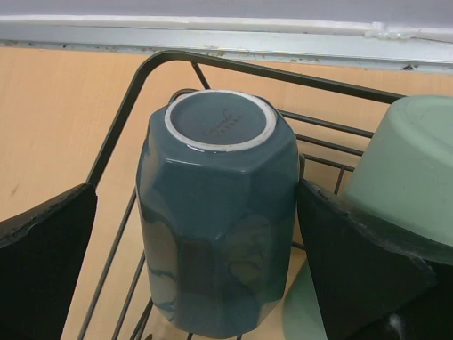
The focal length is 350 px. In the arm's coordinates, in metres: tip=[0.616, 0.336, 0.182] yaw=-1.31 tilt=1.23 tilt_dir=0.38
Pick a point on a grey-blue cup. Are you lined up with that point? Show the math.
Grey-blue cup: at (219, 250)
Going straight down, the gripper lands at: (195, 190)
Error right in the picture: about 0.009 m
Error up in the picture: about -0.024 m
Picture right, in the arm's axes = (cos(yaw), sin(yaw)) = (cos(-1.31), sin(-1.31)) = (0.258, -0.966)
Picture up, in the arm's axes = (-sin(yaw), cos(yaw)) = (0.966, 0.258)
Move = error right * picture right + error up * picture up = 0.009 * (0.258, -0.966) + (-0.024) * (0.966, 0.258) = (-0.021, -0.015) m
New position = tip + move = (0.616, 0.336) + (-0.021, -0.015) = (0.595, 0.321) m
Distance to move = sqrt((-0.021)^2 + (-0.015)^2) = 0.026 m
Lined up (within 0.02 m)? 0.026 >= 0.02, so no
